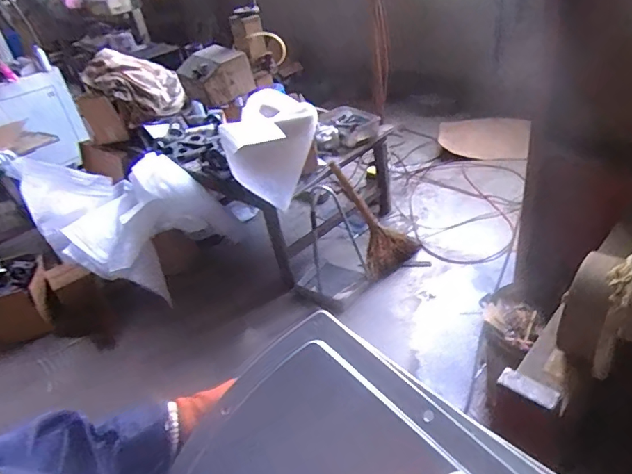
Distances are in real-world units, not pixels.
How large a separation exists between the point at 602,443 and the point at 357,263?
3.953ft

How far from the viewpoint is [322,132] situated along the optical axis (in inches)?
77.34

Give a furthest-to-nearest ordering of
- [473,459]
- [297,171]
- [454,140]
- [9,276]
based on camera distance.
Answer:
[454,140]
[9,276]
[297,171]
[473,459]

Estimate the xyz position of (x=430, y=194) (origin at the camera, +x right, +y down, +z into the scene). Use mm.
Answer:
(626, -229, 2524)

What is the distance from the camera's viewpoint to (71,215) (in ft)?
7.377

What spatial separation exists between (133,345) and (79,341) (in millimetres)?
261

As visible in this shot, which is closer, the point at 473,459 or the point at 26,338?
the point at 473,459

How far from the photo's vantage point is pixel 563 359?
660 millimetres

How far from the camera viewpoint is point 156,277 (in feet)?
7.194

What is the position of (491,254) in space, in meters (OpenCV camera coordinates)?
(0.794, 0.080, 2.082)

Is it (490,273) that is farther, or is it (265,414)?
(490,273)

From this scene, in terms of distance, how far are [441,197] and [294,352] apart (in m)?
2.157

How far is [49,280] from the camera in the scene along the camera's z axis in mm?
2279

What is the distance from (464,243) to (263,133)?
3.496 feet

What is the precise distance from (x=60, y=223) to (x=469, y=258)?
1.880 m

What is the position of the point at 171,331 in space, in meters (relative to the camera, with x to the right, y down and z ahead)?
(-0.619, 0.409, 2.075)

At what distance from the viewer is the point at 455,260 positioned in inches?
82.74

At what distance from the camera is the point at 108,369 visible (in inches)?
84.01

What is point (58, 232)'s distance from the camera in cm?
226.8

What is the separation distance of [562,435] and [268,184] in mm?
1217

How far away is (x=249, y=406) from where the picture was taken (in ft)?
1.507

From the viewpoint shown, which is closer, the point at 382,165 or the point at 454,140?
the point at 382,165

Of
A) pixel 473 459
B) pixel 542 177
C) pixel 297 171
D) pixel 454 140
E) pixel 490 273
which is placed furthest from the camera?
pixel 454 140
